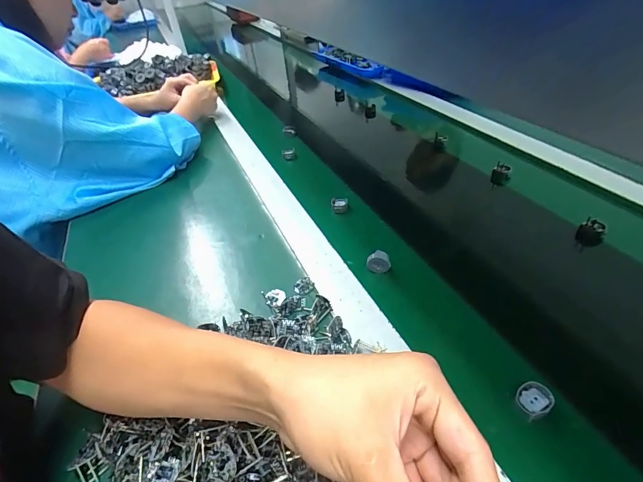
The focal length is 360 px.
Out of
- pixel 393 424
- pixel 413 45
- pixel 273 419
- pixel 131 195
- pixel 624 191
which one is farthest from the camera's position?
pixel 413 45

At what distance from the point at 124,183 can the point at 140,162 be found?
48mm

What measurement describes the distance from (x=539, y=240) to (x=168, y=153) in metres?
0.641

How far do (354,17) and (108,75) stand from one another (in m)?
0.846

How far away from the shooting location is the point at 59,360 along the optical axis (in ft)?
0.892

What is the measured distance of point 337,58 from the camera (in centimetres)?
115.6

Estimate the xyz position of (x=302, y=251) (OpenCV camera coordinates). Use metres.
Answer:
(-0.026, 0.014, 0.484)

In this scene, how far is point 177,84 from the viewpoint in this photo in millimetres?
923

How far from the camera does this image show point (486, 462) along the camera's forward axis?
0.154 meters

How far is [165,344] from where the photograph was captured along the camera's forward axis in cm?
25.9

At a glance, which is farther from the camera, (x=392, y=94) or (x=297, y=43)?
(x=297, y=43)

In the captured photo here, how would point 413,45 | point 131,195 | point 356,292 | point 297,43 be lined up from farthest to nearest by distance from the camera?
point 297,43, point 413,45, point 131,195, point 356,292

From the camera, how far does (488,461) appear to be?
0.154 metres

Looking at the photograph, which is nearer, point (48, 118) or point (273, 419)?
point (273, 419)

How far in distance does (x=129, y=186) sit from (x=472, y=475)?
2.191ft

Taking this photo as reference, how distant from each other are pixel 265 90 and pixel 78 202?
1.410 m

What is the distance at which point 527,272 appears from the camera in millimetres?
601

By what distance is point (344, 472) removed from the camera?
0.531ft

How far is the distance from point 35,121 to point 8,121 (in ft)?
0.119

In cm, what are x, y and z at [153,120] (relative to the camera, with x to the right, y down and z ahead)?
(-31.1, -22.4, 66.2)

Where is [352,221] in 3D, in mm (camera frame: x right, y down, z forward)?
(47, -30, 547)

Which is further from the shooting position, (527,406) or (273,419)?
(527,406)

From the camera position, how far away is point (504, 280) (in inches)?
25.78
